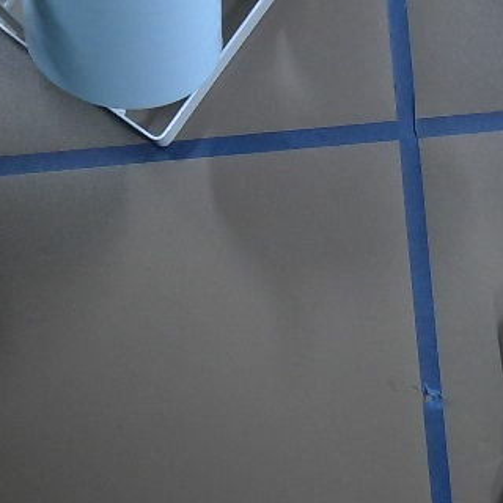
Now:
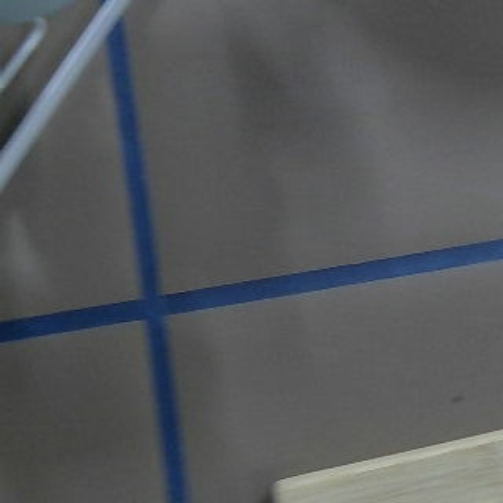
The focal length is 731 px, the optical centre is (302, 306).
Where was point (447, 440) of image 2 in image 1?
out of view
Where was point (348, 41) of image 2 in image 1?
out of view
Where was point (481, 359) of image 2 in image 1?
out of view
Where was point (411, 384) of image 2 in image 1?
out of view
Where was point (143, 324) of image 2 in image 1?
[397, 144]
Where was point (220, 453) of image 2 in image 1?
[467, 269]
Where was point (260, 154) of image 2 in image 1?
out of view
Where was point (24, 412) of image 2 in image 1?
[283, 218]
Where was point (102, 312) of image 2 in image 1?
[361, 129]
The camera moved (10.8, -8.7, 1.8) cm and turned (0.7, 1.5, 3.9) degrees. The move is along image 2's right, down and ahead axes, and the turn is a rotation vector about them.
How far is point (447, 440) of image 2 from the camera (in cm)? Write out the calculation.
In image 1: out of view, so can't triangulate
Depth ≈ 34.4 cm
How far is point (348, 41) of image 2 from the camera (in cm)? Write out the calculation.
In image 1: out of view, so can't triangulate
Depth ≈ 35.8 cm
